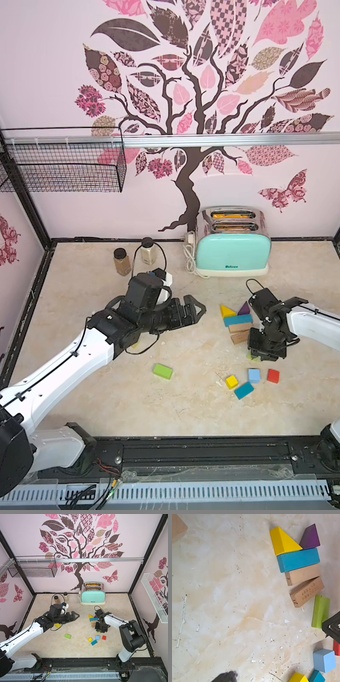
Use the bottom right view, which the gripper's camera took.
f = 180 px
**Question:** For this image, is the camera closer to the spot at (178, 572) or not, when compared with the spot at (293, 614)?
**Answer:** yes

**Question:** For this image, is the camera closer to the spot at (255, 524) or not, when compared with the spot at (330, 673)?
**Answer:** yes

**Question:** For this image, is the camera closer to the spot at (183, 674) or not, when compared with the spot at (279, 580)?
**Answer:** yes

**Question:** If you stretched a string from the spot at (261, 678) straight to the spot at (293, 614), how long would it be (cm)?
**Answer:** The distance from the spot at (261, 678) to the spot at (293, 614) is 10.8 cm.

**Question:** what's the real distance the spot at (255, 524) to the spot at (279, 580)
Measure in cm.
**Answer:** As the crow flies, the spot at (255, 524) to the spot at (279, 580) is 9.8 cm.

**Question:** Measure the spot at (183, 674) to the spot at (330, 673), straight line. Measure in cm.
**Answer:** In the real scene, the spot at (183, 674) and the spot at (330, 673) are separated by 26.0 cm, point to point.

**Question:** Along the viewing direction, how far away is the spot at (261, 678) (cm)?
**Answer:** In this image, the depth of the spot at (261, 678) is roughly 30.7 cm.

